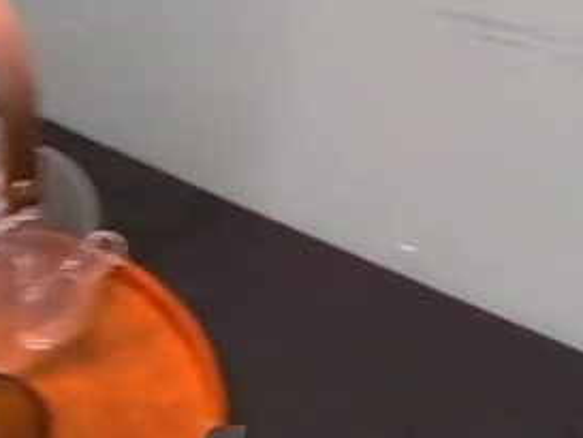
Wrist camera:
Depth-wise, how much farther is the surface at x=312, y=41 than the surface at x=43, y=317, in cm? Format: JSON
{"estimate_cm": 12.6}
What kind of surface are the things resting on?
A dark, flat surface beside a wall
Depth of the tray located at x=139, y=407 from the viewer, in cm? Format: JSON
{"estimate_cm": 38.5}
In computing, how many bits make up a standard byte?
Eight bits
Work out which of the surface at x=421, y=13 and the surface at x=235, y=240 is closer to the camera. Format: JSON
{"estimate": "surface at x=421, y=13"}
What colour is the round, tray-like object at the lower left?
It is orange.
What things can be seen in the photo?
A round tray, a clear cup-like item with a small handle, part of a translucent round object, and what looks like part of a hand or arm.
